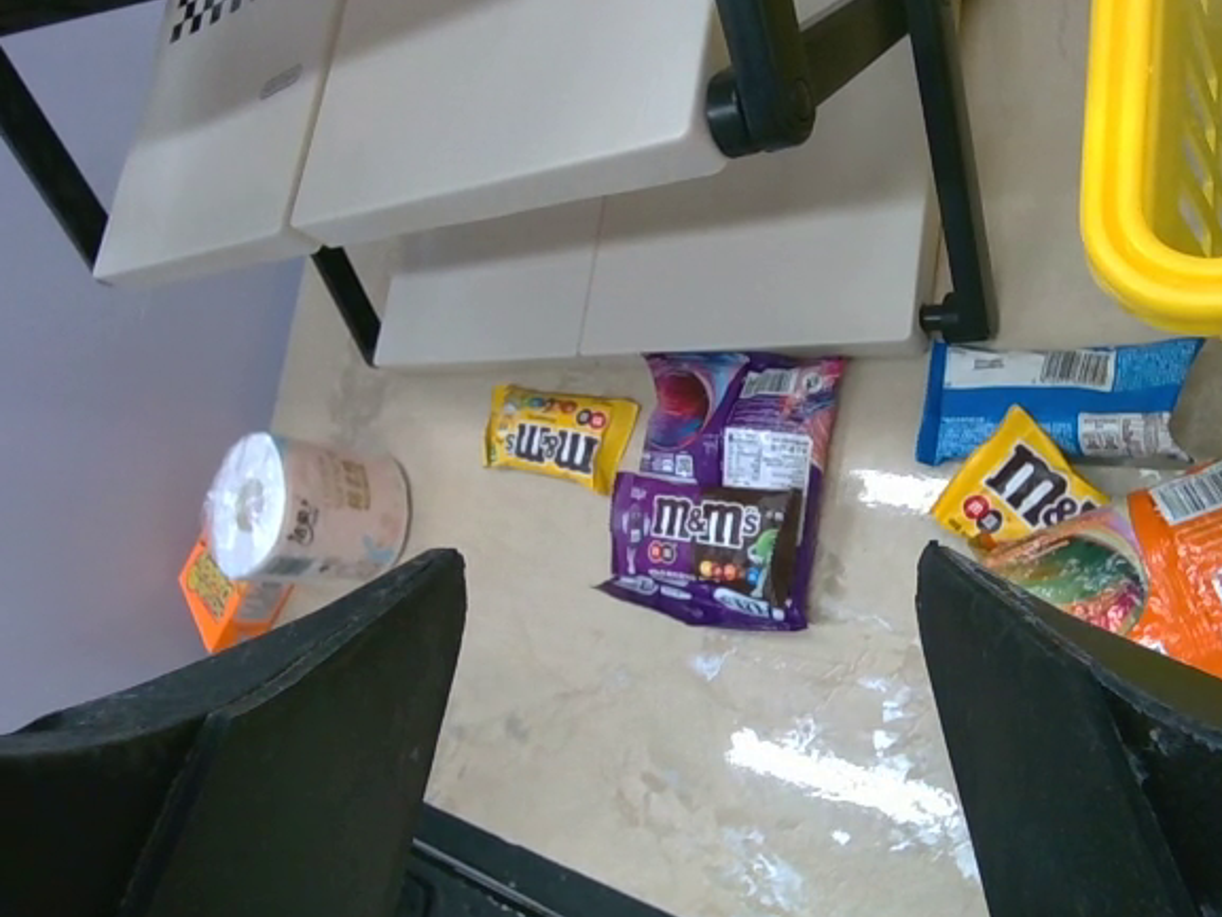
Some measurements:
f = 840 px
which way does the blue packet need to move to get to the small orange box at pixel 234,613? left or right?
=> left
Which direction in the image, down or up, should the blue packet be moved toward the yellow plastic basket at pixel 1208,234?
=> up
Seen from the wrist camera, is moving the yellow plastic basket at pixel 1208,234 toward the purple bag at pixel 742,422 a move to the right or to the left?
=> left
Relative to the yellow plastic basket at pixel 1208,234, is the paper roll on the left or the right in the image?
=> left
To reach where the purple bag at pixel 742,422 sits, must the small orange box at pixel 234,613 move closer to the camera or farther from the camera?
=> closer
